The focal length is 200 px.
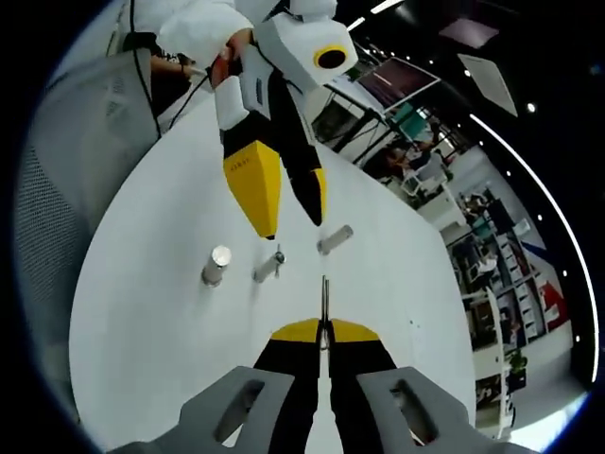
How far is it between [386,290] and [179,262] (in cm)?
37.8

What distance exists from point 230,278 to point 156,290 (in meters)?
0.092

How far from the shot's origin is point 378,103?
0.536m

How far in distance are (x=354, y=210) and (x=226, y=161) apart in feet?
1.365

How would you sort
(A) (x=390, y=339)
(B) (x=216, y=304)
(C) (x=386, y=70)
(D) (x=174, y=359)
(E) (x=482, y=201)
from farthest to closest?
(E) (x=482, y=201) → (C) (x=386, y=70) → (A) (x=390, y=339) → (B) (x=216, y=304) → (D) (x=174, y=359)

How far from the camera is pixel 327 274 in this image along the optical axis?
1.044 ft

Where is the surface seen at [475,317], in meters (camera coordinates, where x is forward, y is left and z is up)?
(3.117, -3.559, -1.908)

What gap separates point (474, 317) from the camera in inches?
123.25

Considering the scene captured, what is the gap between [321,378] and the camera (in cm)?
21.3

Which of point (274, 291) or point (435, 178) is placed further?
point (435, 178)

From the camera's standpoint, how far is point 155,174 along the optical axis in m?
0.209

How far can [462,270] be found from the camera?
326.9cm

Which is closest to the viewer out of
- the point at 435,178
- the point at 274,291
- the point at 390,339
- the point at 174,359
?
the point at 174,359

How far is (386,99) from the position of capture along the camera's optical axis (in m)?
0.522

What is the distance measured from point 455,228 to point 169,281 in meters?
4.106

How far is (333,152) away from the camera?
0.580m

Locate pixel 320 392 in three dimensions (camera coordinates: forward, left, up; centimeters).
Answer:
(20.0, -0.7, -21.0)

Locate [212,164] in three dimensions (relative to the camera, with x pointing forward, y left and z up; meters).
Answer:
(0.284, 0.169, 0.111)

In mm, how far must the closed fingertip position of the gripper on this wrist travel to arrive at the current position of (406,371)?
77

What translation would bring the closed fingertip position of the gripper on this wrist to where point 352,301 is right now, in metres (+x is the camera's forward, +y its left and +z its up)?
(0.196, -0.058, -0.055)

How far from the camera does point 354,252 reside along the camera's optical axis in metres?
0.392

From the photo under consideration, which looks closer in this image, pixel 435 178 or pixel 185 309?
pixel 185 309

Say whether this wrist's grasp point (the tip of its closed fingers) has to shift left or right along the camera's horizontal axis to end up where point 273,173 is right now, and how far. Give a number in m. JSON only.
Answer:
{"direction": "left", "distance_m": 0.023}

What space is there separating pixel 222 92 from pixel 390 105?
60.9 centimetres

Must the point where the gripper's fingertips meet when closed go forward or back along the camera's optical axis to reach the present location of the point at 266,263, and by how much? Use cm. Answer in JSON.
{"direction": "forward", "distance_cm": 9.1}

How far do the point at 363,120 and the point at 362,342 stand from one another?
2.770 feet

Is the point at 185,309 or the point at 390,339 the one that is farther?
the point at 390,339
